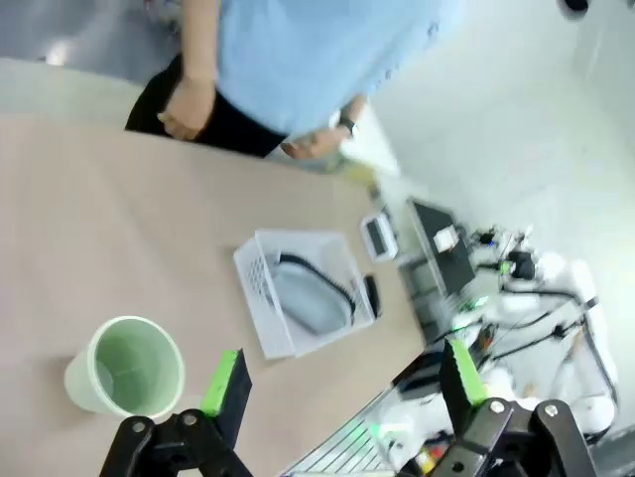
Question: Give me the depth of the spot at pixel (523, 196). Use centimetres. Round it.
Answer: 268 cm

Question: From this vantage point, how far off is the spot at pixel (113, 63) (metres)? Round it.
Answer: 1.57 m

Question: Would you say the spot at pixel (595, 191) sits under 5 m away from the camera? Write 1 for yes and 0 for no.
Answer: 1

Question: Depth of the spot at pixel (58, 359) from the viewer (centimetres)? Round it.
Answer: 32 cm

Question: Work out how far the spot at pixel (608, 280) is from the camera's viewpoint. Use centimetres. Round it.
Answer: 221 cm

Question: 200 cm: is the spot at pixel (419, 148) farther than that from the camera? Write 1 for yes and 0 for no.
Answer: 1

